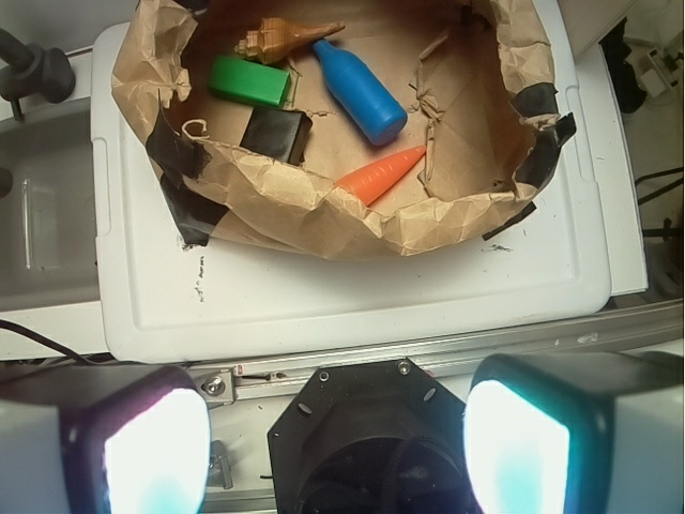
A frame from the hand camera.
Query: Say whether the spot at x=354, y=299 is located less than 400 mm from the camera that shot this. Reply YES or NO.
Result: YES
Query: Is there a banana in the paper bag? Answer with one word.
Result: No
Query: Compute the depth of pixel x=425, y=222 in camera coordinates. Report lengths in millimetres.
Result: 173
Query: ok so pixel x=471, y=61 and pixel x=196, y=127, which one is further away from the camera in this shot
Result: pixel x=471, y=61
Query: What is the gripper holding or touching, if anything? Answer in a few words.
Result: Nothing
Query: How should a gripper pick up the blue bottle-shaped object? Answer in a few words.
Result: Grip across its wide body
